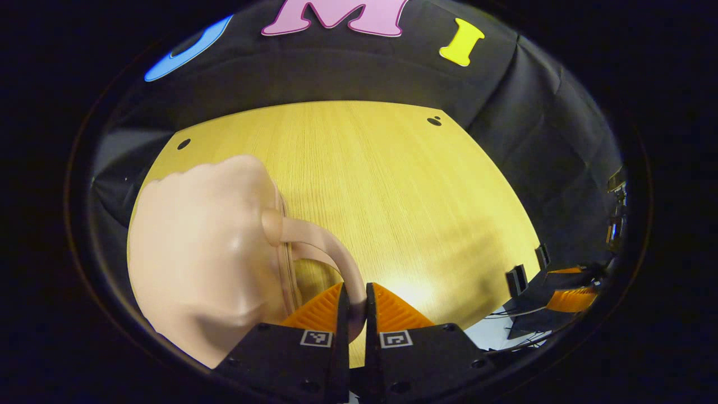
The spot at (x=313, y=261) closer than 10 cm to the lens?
no
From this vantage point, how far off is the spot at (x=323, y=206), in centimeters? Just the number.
28.0
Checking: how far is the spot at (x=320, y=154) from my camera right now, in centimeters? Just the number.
34.4
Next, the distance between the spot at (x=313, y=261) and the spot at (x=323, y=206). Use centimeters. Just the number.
9.9
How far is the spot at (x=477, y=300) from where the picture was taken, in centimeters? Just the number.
21.8
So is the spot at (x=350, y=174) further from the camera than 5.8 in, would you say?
yes
